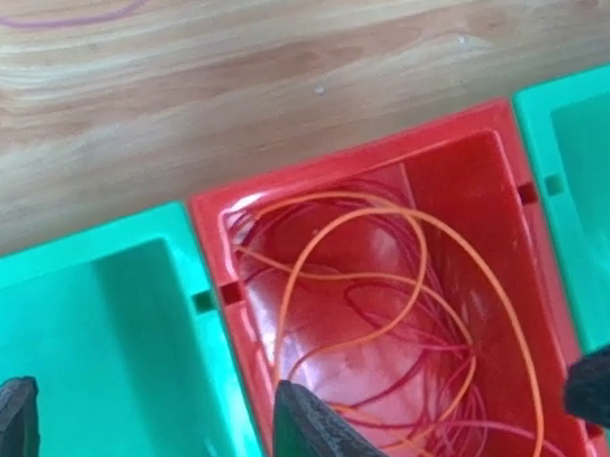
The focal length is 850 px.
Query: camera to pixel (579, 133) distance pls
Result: Around 41.2 cm.
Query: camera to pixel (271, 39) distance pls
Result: Around 37.3 cm.
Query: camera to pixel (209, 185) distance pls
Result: Around 36.2 cm.
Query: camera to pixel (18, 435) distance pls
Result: Around 11.5 cm.
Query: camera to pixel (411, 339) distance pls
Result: Around 38.4 cm.
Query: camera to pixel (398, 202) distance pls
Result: Around 37.4 cm.
